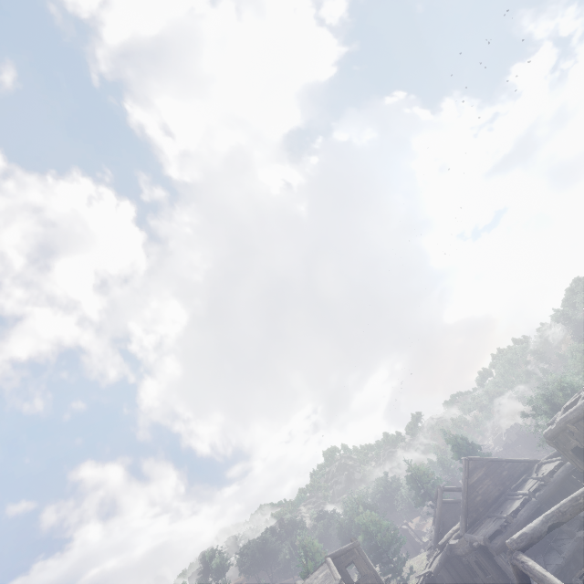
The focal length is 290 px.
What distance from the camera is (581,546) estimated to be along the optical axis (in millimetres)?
17156

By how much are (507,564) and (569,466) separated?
8.21 m

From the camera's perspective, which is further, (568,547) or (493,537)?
(493,537)

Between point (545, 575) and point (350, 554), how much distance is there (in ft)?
52.5

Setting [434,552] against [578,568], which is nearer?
[578,568]

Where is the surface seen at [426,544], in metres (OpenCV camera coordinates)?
(22.90, 42.93, 49.69)

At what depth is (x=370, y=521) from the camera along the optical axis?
3528cm

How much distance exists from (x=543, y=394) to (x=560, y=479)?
28.1ft

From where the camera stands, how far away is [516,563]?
30.7 ft

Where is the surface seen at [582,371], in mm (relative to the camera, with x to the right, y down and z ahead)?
(39439, 10835, 39625)

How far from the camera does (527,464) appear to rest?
73.9 feet

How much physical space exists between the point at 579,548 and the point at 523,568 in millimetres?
16681

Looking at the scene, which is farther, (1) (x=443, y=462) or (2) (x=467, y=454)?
(1) (x=443, y=462)

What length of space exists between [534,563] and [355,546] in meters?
15.5

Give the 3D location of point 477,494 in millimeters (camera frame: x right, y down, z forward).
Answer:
(13762, 14979, 21641)

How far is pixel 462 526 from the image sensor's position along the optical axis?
804 inches

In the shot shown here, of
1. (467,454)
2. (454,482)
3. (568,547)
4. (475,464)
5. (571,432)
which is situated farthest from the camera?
(454,482)

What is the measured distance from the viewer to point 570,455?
577 inches

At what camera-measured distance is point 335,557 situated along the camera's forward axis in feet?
67.1

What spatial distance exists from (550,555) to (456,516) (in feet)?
52.1

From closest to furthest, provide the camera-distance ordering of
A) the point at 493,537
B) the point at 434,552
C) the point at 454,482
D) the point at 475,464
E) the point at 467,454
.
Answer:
the point at 493,537 → the point at 475,464 → the point at 434,552 → the point at 467,454 → the point at 454,482

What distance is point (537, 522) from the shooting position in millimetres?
9961

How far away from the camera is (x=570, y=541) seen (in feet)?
57.2
